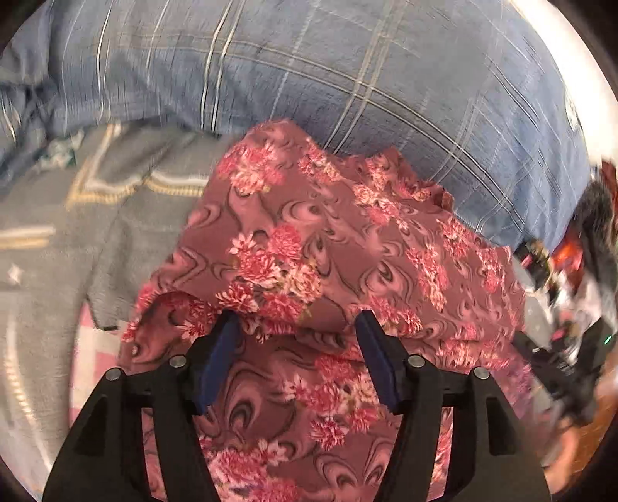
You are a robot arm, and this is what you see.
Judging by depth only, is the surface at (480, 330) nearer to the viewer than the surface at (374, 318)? no
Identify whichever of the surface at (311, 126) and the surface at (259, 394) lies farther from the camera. the surface at (311, 126)
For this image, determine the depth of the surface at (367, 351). 9.5 centimetres
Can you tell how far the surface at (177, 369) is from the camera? 6.6 centimetres
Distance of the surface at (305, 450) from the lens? 9.2 centimetres
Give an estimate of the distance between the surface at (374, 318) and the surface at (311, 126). 20.0 centimetres
